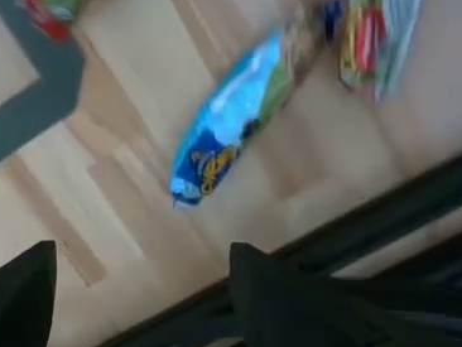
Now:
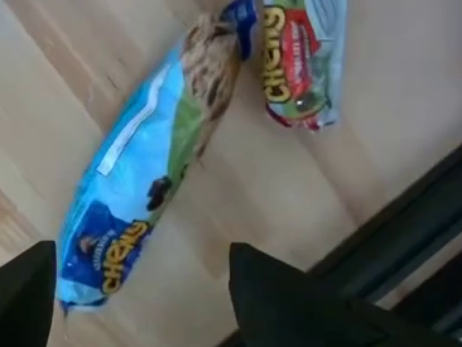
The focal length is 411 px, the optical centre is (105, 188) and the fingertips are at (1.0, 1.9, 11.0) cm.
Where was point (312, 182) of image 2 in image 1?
[369, 139]
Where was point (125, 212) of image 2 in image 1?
[224, 138]
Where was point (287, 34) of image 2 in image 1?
[362, 26]
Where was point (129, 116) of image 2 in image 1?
[236, 74]
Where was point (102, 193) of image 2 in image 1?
[209, 124]
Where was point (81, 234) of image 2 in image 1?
[192, 149]
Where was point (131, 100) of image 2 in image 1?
[240, 63]
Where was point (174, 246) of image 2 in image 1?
[253, 170]
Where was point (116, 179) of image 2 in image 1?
[221, 116]
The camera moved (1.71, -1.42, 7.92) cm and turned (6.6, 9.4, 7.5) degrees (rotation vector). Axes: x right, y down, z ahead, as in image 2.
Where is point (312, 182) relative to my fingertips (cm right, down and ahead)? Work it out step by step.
Match in image 1: (369, 139)
Lens distortion: small
Without the rotation = (369, 139) rotated by (-6.6, -9.4, -7.5) degrees = (275, 162)
Shift in x = 275 − 312 = -37 px
Pixels from centre = 275 − 105 = 170 px
Depth = (focal length × move right − pixels from centre × move ahead) / shift = (411 × 1.71 − 170 × 7.92) / (-37) = (702.81 − 1346.4) / (-37) = -643.59 / (-37) = 17.4 cm
Right of the camera = (x − centre x) × depth / focal length = (312 − 105) × 17.4 / 411 = 8.8 cm
Down from the camera = (y − centre y) × depth / focal length = (182 − 188) × 17.4 / 411 = -0.3 cm
From the fingertips = (right, down, depth) − fingertips = (8.8, -0.3, 17.4) − (1.0, 1.9, 11.0) = (7.8, -2.2, 6.4) cm
Between the fingers? no
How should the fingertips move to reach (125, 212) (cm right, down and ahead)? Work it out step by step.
Match in image 1: (224, 138)
Lens distortion: small
Without the rotation = (224, 138) rotated by (-6.6, -9.4, -7.5) degrees = (149, 176)
Shift in y = 176 − 212 = -36 px
Pixels from centre = 176 − 188 = -12 px
Depth = (focal length × move down − pixels from centre × move ahead) / shift = (411 × (-1.42) − (-12) × 7.92) / (-36) = (-583.62 − (-95.04)) / (-36) = -488.58 / (-36) = 13.6 cm
Right of the camera = (x − centre x) × depth / focal length = (125 − 105) × 13.6 / 411 = 0.7 cm
Down from the camera = (y − centre y) × depth / focal length = (212 − 188) × 13.6 / 411 = 0.8 cm
From the fingertips = (right, down, depth) − fingertips = (0.7, 0.8, 13.6) − (1.0, 1.9, 11.0) = (-0.3, -1.1, 2.6) cm
Between the fingers? no
